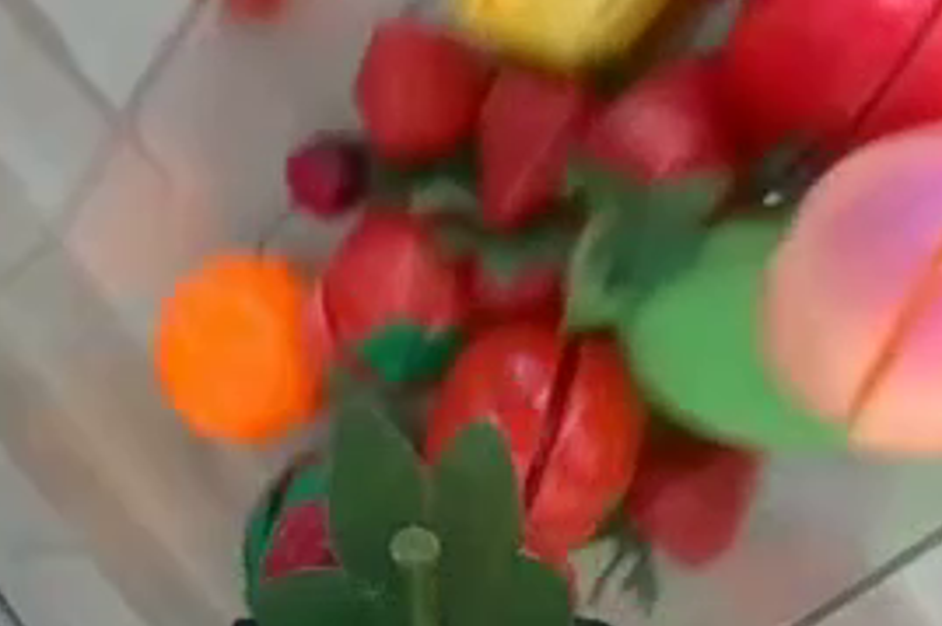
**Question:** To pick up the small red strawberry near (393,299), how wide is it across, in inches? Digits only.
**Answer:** 1.5

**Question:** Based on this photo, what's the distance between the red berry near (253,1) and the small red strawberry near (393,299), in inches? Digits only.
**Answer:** 3.9

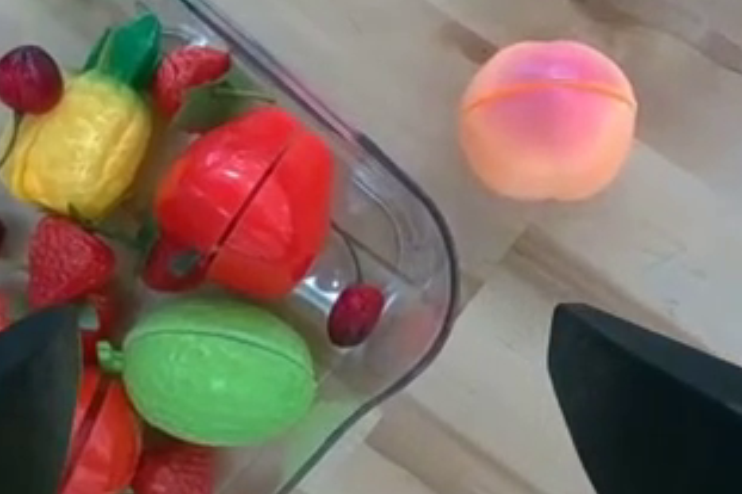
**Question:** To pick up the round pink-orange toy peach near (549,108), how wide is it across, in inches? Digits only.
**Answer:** 2.0

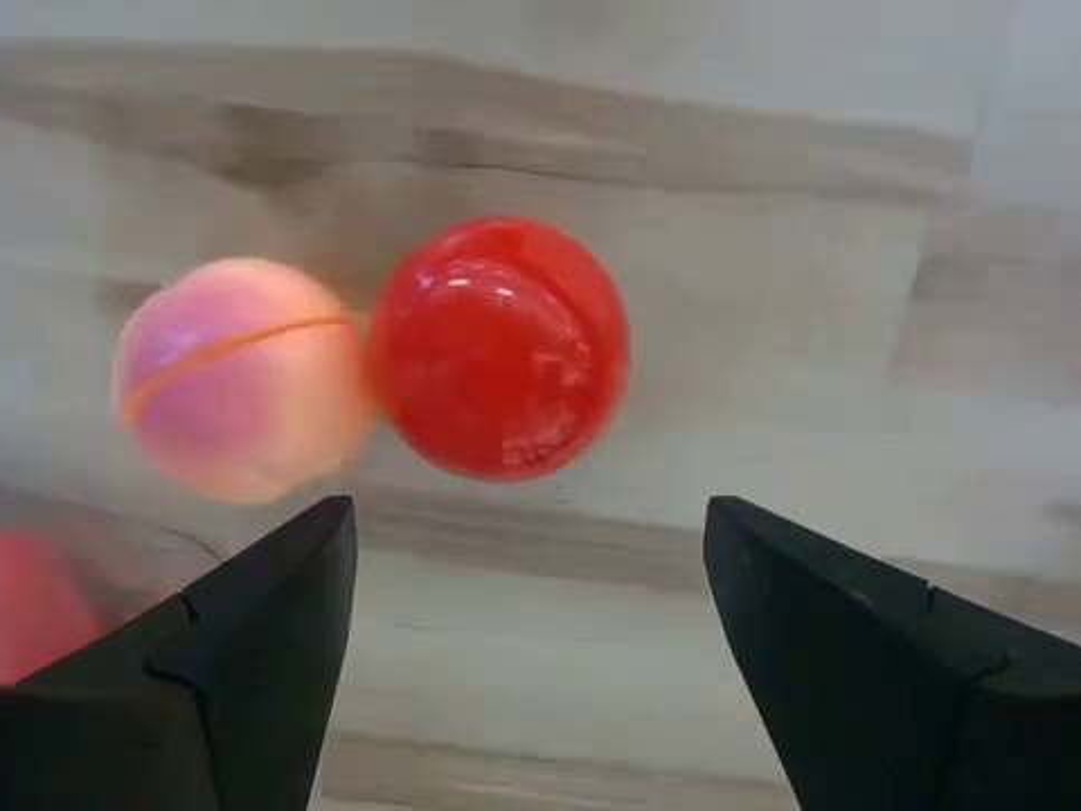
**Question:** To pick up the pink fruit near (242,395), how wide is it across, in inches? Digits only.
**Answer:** 1.9

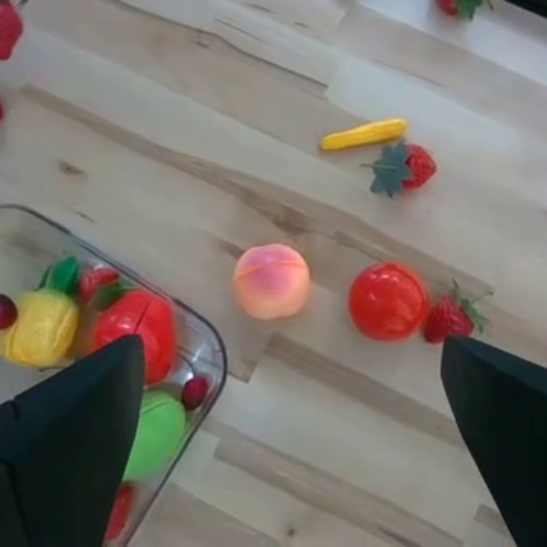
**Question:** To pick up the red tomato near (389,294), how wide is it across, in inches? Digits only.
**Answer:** 2.0

